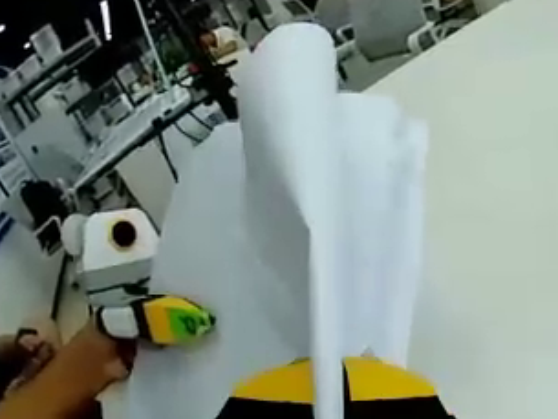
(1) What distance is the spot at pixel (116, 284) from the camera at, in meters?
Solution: 0.307 meters
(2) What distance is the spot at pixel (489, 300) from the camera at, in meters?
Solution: 0.217 meters
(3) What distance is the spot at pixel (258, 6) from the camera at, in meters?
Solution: 4.813 meters
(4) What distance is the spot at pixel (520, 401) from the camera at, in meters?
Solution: 0.155 meters
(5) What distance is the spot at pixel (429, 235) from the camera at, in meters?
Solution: 0.296 meters
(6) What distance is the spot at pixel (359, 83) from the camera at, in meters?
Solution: 1.934 meters
